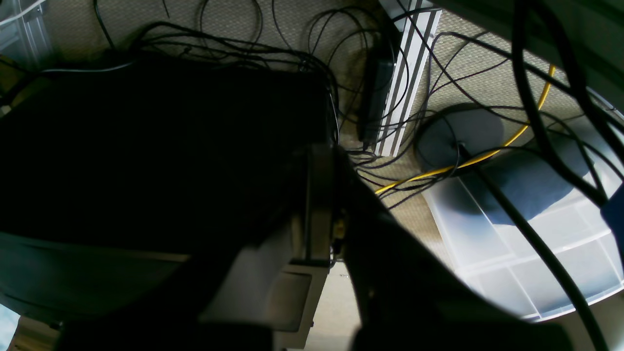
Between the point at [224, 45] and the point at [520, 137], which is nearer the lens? The point at [224, 45].
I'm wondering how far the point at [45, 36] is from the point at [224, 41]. 15.1 inches.
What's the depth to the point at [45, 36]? 21.6 inches.
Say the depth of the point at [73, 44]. 22.6 inches.
